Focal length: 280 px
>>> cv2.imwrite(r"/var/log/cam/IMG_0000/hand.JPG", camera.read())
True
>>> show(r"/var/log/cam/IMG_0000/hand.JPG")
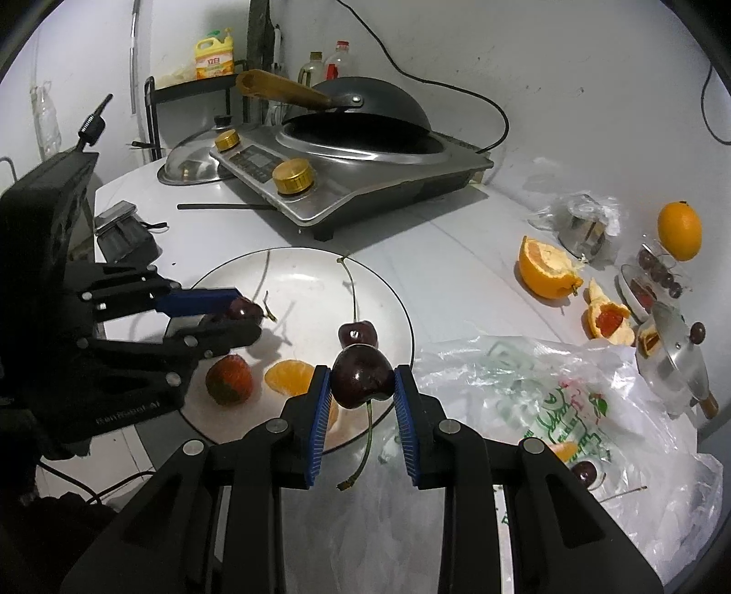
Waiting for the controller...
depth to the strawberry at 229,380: 6.0 in.
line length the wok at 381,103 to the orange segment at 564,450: 20.1 in.
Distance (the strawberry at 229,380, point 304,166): 7.9 in.
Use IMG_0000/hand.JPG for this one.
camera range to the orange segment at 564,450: 5.7 in.
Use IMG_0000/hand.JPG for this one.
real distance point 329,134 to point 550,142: 16.9 in.
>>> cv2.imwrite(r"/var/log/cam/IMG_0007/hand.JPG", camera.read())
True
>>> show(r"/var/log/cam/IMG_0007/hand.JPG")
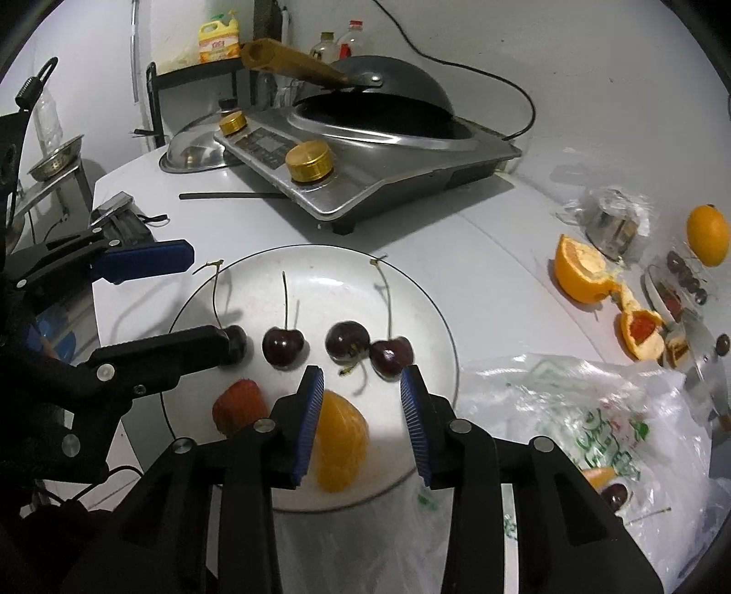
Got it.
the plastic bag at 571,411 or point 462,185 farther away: Point 462,185.
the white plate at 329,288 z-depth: 8.6 in.
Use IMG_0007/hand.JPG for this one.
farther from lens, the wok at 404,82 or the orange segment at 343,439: The wok.
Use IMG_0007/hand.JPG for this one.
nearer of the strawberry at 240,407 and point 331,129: The strawberry at 240,407.
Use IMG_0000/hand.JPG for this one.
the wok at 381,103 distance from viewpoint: 15.1 in.
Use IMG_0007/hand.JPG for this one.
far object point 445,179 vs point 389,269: Point 445,179.
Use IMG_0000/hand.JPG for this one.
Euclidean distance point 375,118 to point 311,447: 18.0 in.
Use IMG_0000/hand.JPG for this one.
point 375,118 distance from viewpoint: 15.1 in.
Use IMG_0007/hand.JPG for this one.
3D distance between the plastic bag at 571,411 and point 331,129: 14.0 in.
